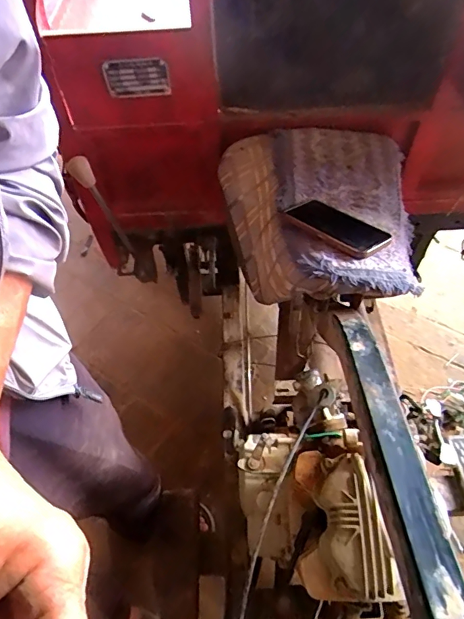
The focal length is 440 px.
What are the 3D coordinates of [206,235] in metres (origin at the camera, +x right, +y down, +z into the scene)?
(-0.062, -0.175, 1.043)

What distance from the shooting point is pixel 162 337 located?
1430 millimetres

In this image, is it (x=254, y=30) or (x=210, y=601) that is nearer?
(x=254, y=30)

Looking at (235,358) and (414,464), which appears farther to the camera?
(235,358)

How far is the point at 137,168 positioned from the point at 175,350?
676 millimetres

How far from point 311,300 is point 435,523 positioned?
0.351 m

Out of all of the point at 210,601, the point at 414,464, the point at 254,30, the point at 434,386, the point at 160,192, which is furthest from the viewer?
the point at 434,386

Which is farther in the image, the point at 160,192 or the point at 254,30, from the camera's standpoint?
the point at 160,192

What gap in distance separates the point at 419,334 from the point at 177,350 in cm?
77.6

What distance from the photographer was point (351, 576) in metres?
0.490

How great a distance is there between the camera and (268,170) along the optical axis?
757mm

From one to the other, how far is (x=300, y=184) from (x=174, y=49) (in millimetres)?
287

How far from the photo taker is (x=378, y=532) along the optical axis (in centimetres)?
49.8

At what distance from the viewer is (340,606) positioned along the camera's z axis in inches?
20.89

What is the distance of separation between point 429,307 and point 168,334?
85.3cm

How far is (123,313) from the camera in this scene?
1.488 m

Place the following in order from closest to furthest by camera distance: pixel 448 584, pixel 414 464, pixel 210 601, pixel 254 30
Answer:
pixel 448 584, pixel 414 464, pixel 254 30, pixel 210 601

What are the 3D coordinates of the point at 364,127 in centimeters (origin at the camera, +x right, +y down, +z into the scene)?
(24.0, -32.9, 79.5)

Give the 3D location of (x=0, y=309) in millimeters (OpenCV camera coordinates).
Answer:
(-138, 0, 261)

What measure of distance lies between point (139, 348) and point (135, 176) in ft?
2.202

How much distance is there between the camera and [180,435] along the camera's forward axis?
1.220 metres

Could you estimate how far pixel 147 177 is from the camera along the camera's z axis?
33.96 inches

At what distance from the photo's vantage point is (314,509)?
0.581 m
